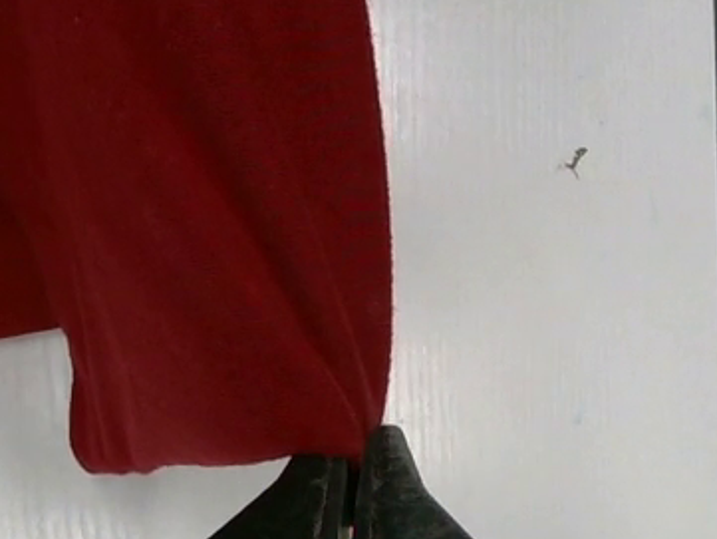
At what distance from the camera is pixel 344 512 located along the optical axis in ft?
0.319

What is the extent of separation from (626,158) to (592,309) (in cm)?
6.5

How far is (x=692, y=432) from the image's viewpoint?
0.329 metres

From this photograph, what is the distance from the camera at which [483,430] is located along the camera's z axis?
0.301m

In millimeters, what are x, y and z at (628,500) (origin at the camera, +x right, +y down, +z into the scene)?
(116, 98, 319)

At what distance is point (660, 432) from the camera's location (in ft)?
1.065

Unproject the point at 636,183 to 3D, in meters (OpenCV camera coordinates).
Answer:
(0.117, -0.035, 0.325)

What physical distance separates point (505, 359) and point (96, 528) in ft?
0.534

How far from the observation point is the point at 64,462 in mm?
258

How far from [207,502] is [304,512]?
0.189 metres

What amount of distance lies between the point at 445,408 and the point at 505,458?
0.110 feet

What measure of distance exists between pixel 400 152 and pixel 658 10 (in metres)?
0.132

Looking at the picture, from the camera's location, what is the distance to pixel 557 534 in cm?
30.8

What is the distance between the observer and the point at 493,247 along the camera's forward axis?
1.003 ft

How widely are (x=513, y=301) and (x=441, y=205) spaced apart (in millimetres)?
48

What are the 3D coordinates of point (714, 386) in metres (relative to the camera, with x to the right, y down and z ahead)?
(0.158, 0.052, 0.333)

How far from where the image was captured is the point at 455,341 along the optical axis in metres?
0.299

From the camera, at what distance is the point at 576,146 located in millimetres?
318
